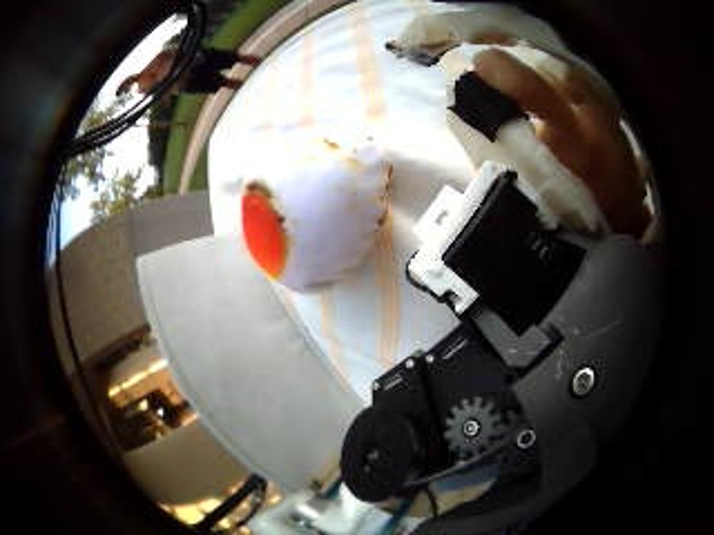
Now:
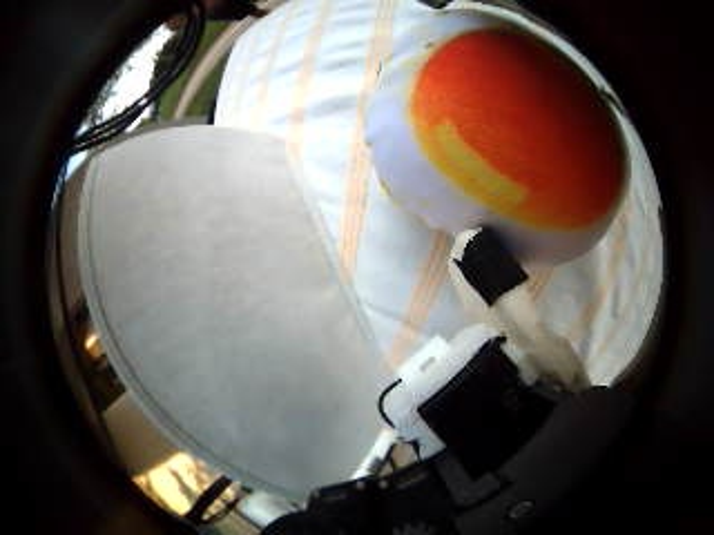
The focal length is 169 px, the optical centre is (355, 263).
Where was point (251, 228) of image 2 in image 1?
[234, 292]
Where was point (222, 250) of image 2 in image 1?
[221, 304]
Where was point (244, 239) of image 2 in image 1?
[231, 298]
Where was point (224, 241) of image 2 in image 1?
[222, 300]
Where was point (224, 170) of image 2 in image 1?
[218, 264]
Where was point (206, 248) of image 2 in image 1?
[214, 304]
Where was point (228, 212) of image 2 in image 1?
[223, 286]
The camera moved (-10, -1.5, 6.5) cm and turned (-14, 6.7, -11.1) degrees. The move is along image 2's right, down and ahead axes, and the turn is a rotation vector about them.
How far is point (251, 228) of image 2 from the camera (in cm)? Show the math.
In image 1: (234, 292)
Lens distortion: too large to triangulate
Depth: about 8.9 cm
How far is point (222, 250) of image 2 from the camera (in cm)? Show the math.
In image 1: (221, 304)
Lens distortion: too large to triangulate
Depth: about 7.4 cm
